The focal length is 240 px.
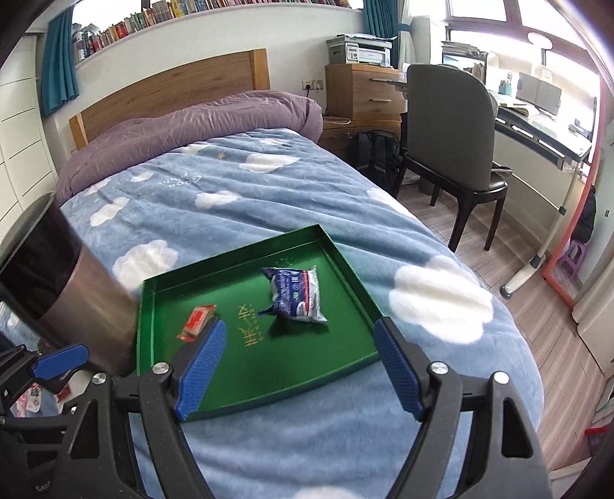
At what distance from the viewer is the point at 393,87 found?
1272 millimetres

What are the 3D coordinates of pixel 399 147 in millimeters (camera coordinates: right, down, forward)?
(653, -719, 1340)

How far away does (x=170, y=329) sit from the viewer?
0.940 feet

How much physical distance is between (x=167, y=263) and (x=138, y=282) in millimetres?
66

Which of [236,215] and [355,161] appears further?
[355,161]

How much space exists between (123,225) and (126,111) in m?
1.343

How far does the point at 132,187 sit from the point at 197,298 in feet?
2.074

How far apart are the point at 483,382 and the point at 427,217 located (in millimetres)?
1418

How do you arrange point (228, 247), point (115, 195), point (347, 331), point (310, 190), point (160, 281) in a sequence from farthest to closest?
point (115, 195) > point (310, 190) > point (228, 247) > point (160, 281) > point (347, 331)

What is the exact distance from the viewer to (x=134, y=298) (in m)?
0.297

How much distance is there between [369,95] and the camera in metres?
1.282

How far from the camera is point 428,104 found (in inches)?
25.49

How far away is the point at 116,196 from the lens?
0.631 m

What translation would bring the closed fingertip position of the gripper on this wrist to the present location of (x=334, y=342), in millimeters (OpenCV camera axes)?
(39, 64, 133)

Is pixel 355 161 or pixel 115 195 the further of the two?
pixel 355 161

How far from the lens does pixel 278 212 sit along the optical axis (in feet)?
1.418

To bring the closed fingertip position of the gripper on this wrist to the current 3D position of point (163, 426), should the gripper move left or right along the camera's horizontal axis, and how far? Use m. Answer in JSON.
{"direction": "left", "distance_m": 0.040}

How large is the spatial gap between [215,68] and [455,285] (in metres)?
1.758

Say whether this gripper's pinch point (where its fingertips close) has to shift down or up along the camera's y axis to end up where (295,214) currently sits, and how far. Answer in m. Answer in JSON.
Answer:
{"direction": "up", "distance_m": 0.113}

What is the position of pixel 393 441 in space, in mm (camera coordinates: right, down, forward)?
(91, 181, 165)

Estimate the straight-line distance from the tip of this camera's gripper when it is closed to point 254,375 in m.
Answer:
0.156

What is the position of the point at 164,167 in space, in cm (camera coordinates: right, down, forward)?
(-51.4, -34.0, 74.4)

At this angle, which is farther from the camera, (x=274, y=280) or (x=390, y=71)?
(x=390, y=71)

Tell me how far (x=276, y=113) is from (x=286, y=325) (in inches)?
41.53

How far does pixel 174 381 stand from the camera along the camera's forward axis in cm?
6.7

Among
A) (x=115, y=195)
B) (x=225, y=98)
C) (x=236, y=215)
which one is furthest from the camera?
(x=225, y=98)

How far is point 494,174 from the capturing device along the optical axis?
773 mm
